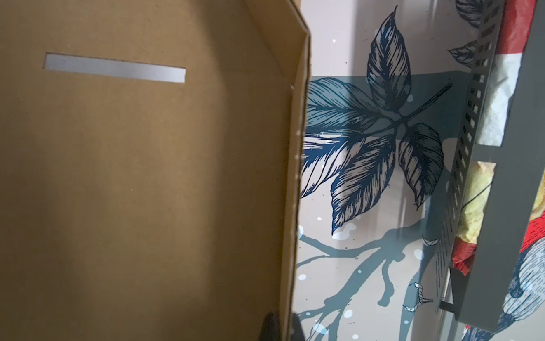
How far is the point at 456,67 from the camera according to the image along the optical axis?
38.4 cm

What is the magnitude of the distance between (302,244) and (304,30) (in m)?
0.450

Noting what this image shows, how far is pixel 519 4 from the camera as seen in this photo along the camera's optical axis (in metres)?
0.218

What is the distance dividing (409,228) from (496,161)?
232mm

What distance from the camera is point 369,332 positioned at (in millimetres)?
535

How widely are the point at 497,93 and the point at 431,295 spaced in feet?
1.245

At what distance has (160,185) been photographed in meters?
0.114

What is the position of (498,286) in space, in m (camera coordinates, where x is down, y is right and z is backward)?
(0.115, 0.241, -0.288)

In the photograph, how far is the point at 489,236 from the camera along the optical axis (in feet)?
0.912

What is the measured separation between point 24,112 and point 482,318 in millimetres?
424

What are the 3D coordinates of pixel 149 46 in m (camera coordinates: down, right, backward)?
(-0.047, -0.049, -0.114)

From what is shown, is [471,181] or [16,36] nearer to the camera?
[16,36]

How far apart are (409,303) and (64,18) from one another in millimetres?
588

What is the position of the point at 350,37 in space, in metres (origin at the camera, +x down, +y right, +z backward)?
(-0.177, 0.112, -0.392)

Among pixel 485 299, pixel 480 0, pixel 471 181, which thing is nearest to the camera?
pixel 471 181

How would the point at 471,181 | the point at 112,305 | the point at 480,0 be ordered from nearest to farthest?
the point at 112,305, the point at 471,181, the point at 480,0

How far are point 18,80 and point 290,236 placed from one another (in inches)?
4.64

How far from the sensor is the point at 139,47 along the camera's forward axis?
11.3 centimetres

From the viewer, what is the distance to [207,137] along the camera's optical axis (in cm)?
11.6

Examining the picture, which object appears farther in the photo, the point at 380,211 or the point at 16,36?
the point at 380,211

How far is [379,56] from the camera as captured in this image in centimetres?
39.4

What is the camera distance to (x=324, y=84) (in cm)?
41.6
